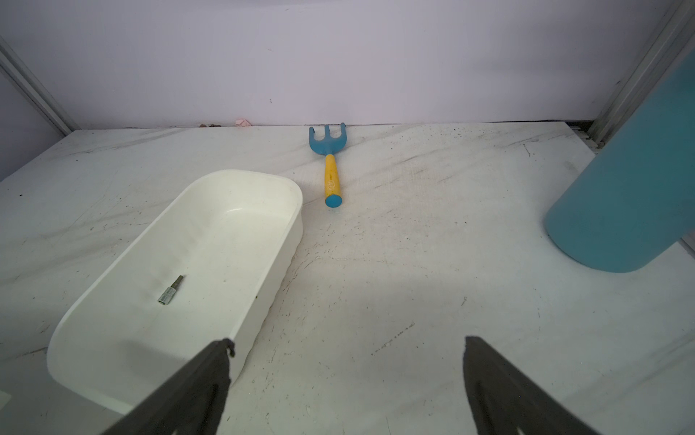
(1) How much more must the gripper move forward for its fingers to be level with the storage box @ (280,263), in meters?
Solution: roughly 0.15 meters
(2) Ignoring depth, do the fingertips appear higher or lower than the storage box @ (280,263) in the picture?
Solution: lower
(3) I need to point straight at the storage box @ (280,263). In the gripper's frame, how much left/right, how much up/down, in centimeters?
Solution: left: 7 centimeters, down: 7 centimeters
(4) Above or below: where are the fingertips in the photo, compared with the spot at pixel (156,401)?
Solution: above
